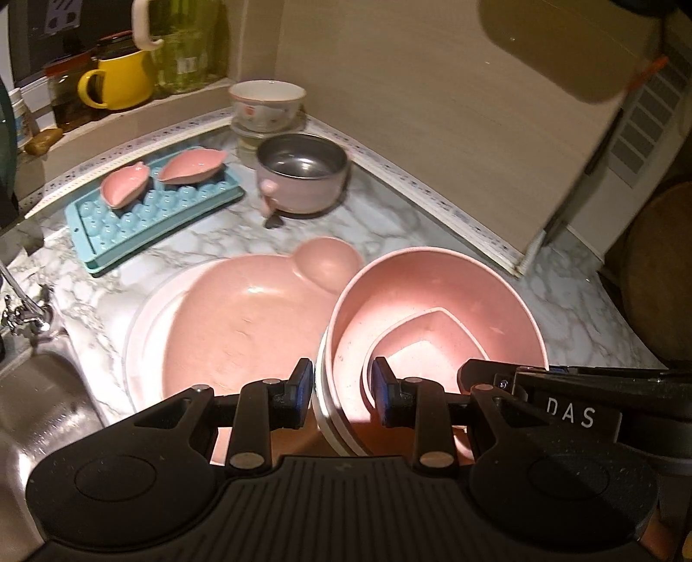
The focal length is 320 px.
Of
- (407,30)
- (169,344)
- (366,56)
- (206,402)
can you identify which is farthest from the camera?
(366,56)

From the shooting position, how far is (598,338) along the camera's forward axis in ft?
1.366

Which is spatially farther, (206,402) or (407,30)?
(407,30)

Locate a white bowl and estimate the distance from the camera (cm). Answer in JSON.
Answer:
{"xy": [266, 104], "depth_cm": 38.1}

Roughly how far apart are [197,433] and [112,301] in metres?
0.319

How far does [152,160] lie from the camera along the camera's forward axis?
40.1 cm

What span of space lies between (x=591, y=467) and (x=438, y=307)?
13.8cm

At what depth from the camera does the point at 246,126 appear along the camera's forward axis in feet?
1.377

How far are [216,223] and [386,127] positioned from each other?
10.32 inches

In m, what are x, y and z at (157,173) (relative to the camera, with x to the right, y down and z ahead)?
(-0.269, -0.166, 0.397)

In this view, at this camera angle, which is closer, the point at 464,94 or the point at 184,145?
the point at 464,94

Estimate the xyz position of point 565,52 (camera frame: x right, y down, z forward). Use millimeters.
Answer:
(220, -232, 196)

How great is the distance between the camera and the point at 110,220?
13.14 inches

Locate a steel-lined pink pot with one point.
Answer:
(303,173)

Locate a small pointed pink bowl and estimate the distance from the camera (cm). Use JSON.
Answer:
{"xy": [433, 346], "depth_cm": 18.2}

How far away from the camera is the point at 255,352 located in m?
0.282

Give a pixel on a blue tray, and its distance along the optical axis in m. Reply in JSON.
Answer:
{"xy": [152, 216], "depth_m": 0.353}

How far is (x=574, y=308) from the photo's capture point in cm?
44.5

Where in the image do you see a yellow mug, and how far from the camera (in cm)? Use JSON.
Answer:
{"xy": [121, 80], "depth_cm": 29.0}

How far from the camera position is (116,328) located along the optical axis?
0.928 feet

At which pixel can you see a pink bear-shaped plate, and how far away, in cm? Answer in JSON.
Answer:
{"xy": [242, 329], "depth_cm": 29.0}

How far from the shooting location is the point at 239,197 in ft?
1.422

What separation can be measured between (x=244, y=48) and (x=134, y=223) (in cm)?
31.9
